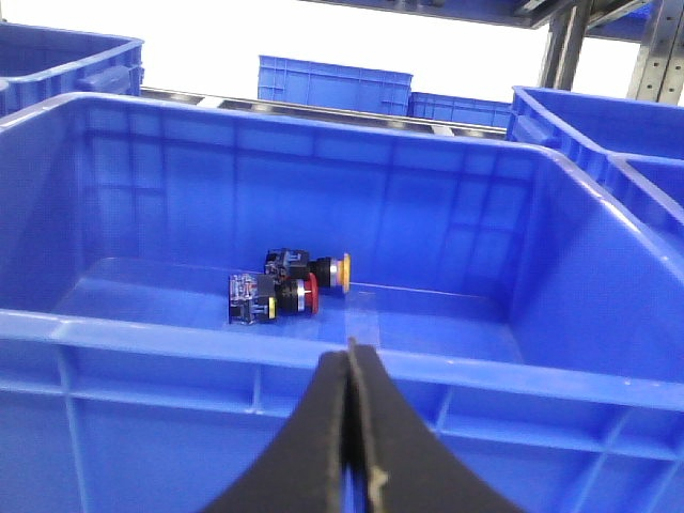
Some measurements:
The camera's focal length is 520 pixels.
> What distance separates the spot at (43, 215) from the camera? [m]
Roughly 0.414 metres
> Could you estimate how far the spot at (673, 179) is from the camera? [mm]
Roughly 476 millimetres
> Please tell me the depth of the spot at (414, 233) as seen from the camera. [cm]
Roughly 50.3 centimetres
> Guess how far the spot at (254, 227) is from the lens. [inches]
Roughly 19.8 inches
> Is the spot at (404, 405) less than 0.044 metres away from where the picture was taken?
No
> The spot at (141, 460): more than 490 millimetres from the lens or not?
No
